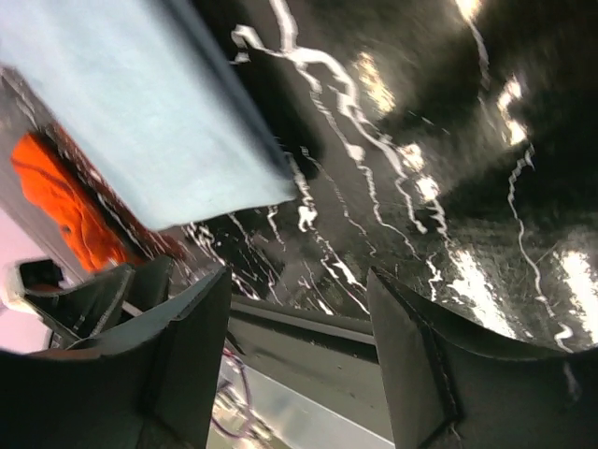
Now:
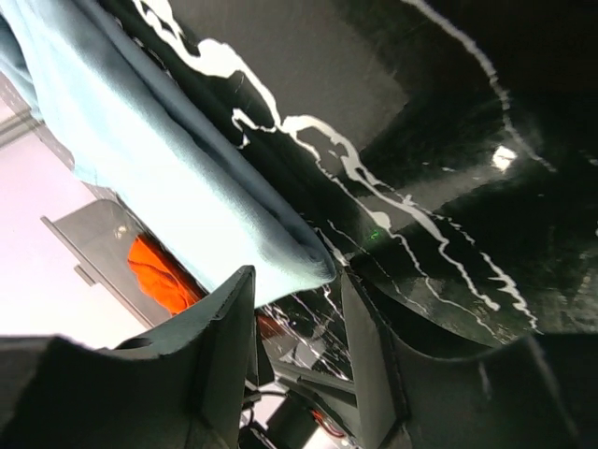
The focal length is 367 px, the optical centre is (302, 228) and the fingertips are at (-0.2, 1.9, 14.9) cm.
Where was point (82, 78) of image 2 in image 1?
out of view
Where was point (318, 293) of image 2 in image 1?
[261, 213]
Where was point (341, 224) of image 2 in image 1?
[314, 152]
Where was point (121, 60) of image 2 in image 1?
out of view
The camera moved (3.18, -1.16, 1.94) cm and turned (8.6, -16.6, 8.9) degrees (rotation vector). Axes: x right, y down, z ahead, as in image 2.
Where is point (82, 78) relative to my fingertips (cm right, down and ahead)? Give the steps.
Match in image 1: out of view, so can't triangulate
Depth ≈ 15.9 cm
Right of the camera ≈ -9.7 cm
Down from the camera ≈ -6.6 cm
Offset = (right, down, depth) - fingertips = (-9.7, -6.6, 15.9) - (-0.2, 1.9, 14.9) = (-9.5, -8.5, 1.0) cm
Between the fingers? no
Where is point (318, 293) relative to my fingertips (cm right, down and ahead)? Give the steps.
Match in image 1: (261, 213)
Lens distortion: small
Corrected for the turn = (261, 213) rotated by (-8.6, 16.6, -8.9) degrees = (371, 267)
Disparity in x = 371 - 318 = 53 px
Pixels from centre = 371 - 302 = 69 px
Depth = (focal length * move right - pixels from centre * move ahead) / disparity = (367 * 3.18 - 69 * 1.94) / 53 = (1167.06 - 133.86) / 53 = 1033.2 / 53 = 19.5 cm
Right of the camera = (x - centre x) * depth / focal length = (318 - 302) * 19.5 / 367 = 0.9 cm
Down from the camera = (y - centre y) * depth / focal length = (293 - 228) * 19.5 / 367 = 3.5 cm
Offset = (right, down, depth) - fingertips = (0.9, 3.5, 19.5) - (-0.2, 1.9, 14.9) = (1.1, 1.6, 4.6) cm
Between the fingers? no
